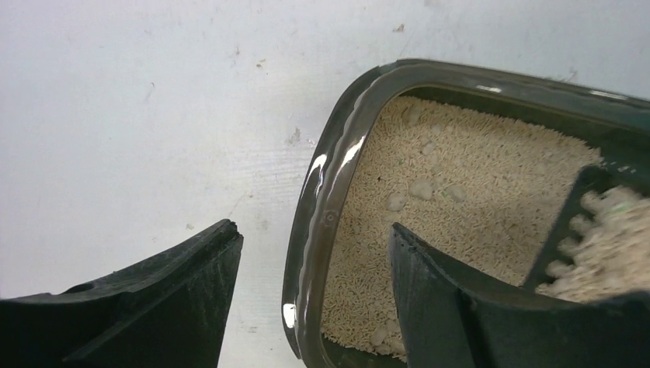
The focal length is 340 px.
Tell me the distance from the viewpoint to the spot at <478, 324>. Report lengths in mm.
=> Approximately 61 millimetres.
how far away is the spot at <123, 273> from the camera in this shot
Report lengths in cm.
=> About 8.5 centimetres.
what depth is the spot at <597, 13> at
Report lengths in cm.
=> Roughly 29.8 centimetres from the viewpoint.
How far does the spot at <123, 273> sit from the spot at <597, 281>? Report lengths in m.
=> Looks like 0.351 metres.
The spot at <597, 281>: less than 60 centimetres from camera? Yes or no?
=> Yes
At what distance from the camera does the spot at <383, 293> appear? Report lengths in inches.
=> 11.7 inches from the camera.
